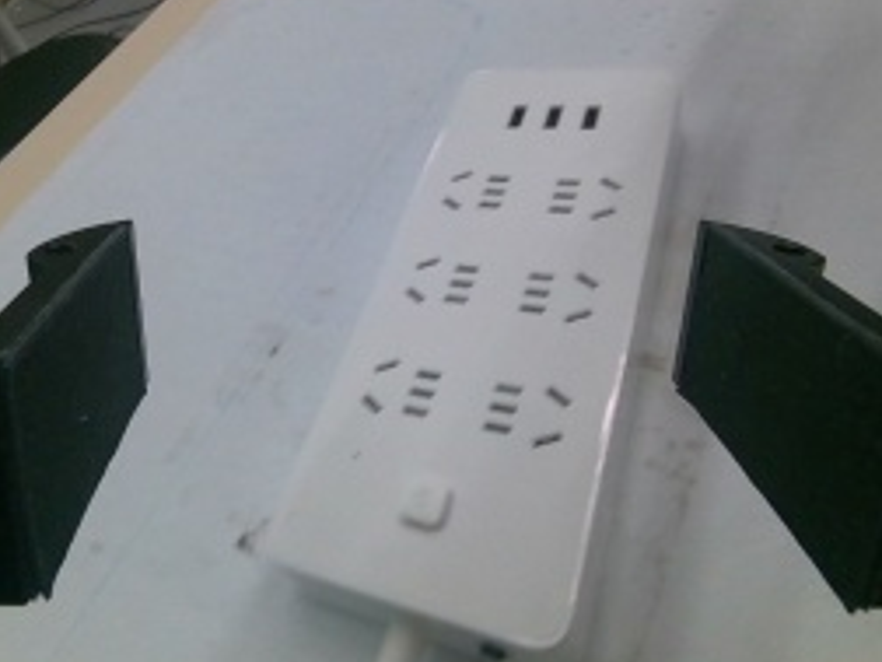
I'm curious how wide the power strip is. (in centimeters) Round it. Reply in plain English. The real-world width of the power strip is close to 8cm.
